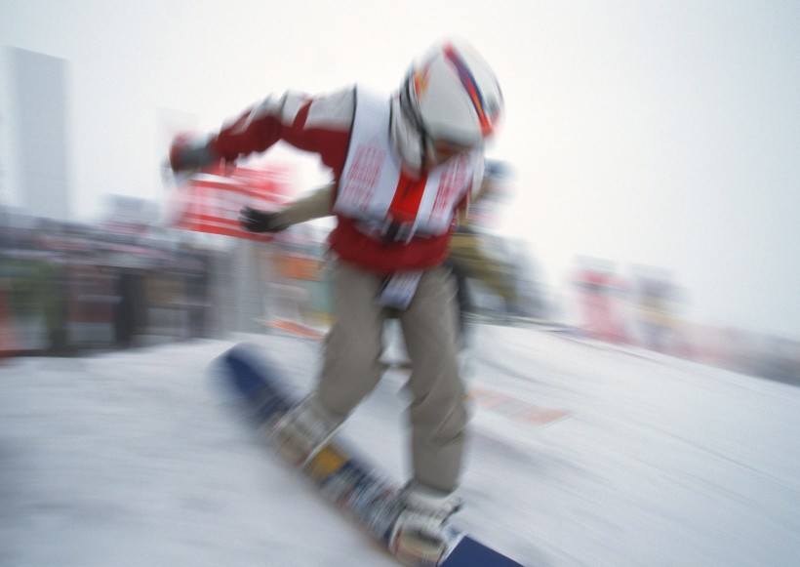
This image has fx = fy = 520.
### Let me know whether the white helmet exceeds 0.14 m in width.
yes

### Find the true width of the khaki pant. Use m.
0.44 m

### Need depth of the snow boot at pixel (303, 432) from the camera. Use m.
1.57 m

